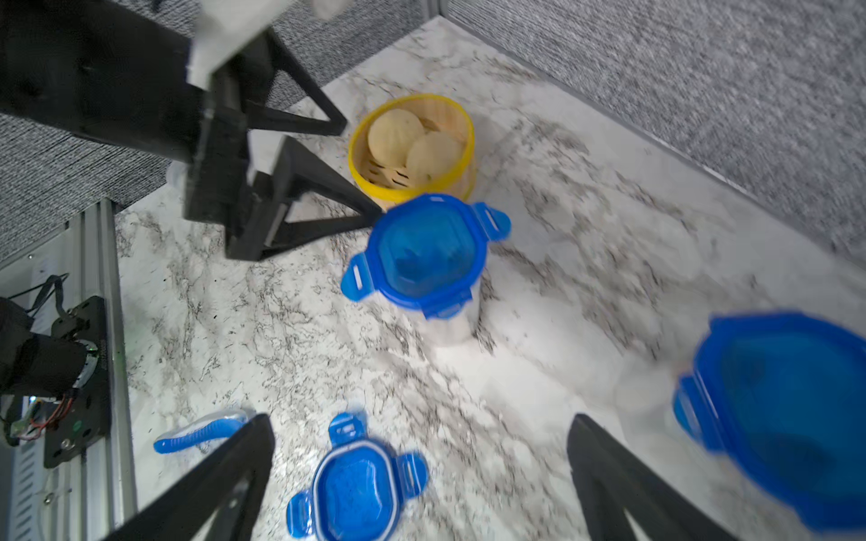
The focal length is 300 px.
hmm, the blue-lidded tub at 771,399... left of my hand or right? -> right
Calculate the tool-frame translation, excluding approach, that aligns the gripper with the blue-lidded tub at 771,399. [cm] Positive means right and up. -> (17.1, -3.5)
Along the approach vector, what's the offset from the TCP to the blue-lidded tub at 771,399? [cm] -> 4.4
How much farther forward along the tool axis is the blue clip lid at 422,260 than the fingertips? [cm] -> 13.1
